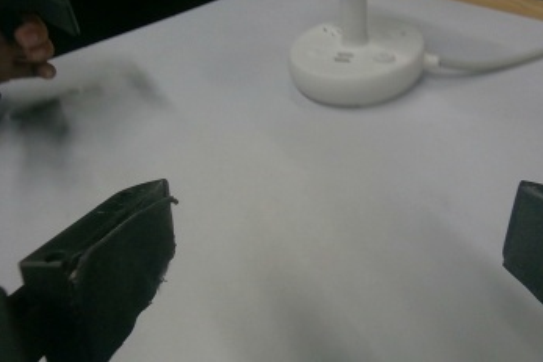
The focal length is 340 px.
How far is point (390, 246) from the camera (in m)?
0.185
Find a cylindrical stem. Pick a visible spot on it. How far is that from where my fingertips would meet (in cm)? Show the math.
Where the fingertips would meet: at (329, 199), depth ≈ 11.2 cm
Cylindrical stem: at (357, 36), depth ≈ 27.7 cm
Ahead = object depth − fingertip depth = 27.7 − 11.2 = 16.5 cm
Right of the fingertips ≈ 3.6 cm
Down from the fingertips ≈ -12.1 cm
Total distance = √(ahead² + right² + down²) = √(16.5² + 3.6² + (-12.1)²) = 20.8 cm
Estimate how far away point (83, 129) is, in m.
0.309
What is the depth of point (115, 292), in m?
0.064
